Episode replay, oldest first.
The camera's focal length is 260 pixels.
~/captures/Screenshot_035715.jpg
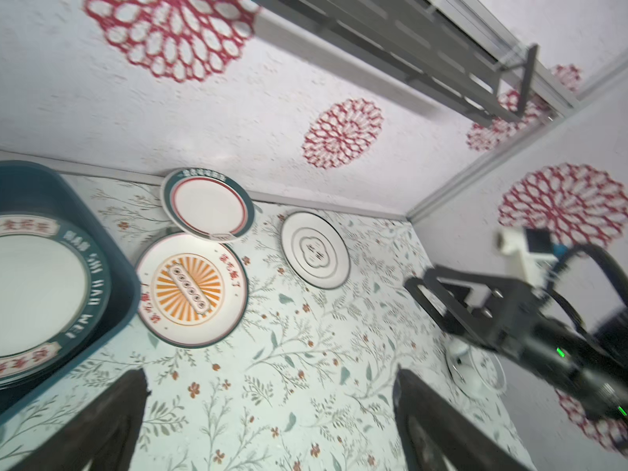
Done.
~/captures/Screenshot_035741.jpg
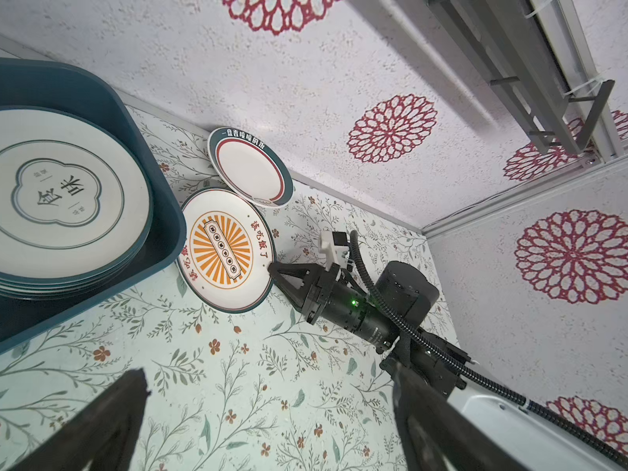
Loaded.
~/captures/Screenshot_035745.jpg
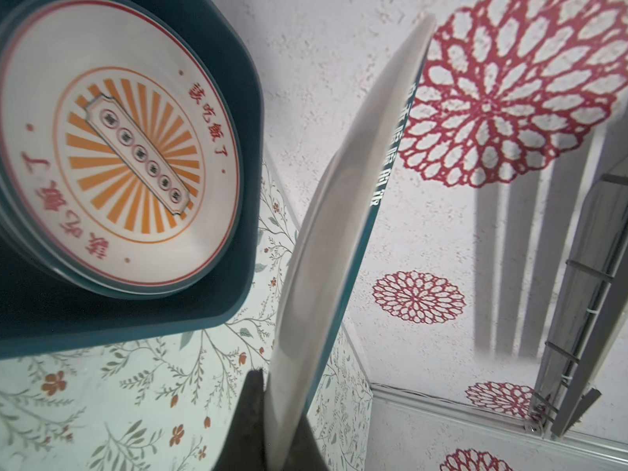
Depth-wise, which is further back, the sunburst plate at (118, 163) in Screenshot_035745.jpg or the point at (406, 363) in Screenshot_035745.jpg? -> the point at (406, 363) in Screenshot_035745.jpg
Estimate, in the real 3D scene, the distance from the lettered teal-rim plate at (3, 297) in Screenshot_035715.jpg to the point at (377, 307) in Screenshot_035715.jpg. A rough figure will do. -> 24 inches
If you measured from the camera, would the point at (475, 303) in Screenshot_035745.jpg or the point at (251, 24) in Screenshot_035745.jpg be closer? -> the point at (251, 24) in Screenshot_035745.jpg
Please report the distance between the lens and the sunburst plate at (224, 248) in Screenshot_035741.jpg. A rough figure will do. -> 15 inches
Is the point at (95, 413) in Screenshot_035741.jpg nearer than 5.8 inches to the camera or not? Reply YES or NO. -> YES
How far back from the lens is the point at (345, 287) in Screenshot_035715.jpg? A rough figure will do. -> 24 inches
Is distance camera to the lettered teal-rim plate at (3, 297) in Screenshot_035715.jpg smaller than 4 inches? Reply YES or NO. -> NO
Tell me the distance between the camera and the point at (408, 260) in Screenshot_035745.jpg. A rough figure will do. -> 21 inches
